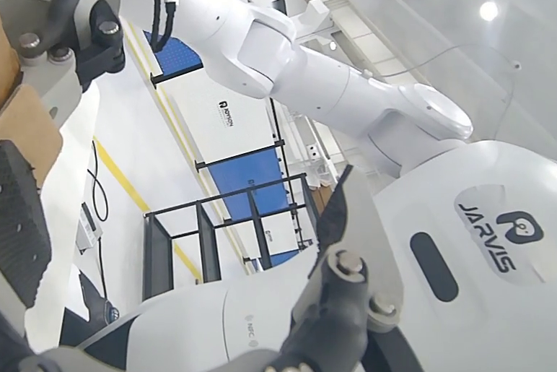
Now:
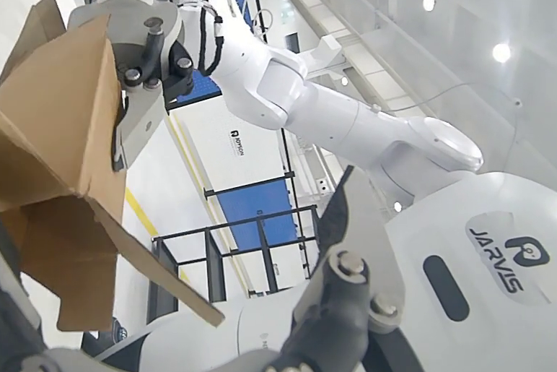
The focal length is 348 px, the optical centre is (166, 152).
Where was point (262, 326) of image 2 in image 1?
[250, 310]
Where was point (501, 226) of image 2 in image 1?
[492, 200]
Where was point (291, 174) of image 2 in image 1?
[281, 142]
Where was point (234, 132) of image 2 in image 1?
[223, 103]
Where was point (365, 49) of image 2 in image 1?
[353, 12]
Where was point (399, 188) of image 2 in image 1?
[387, 158]
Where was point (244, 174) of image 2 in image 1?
[235, 144]
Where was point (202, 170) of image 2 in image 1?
[192, 142]
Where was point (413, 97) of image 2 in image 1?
[402, 59]
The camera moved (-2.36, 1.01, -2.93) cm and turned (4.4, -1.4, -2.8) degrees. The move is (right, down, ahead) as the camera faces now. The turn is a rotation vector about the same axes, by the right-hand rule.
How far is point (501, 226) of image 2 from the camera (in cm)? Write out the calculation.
Match in image 1: (492, 200)
Lens distortion: too large to triangulate
Estimated depth: about 32.9 cm
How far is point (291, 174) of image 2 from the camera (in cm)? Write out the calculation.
Match in image 1: (281, 142)
Lens distortion: small
With the camera's turn undone = (281, 142) rotated by (-4.4, 1.4, 2.8) degrees = (290, 175)
Disparity in x = 290 - 291 = -1 px, too small to triangulate
Estimated depth: about 379.5 cm
